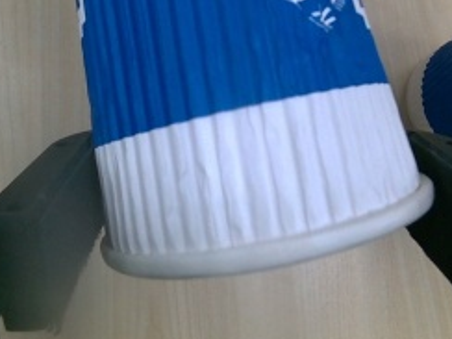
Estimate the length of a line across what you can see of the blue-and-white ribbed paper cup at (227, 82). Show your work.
Physical size ≈ 5.0 cm
Edges: (91, 96), (380, 67)
Size in the image = √((380 − 91)² + (96 − 67)²) = 290 px
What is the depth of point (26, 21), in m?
0.19
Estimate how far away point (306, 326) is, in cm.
18.9
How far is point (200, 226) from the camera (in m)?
0.06
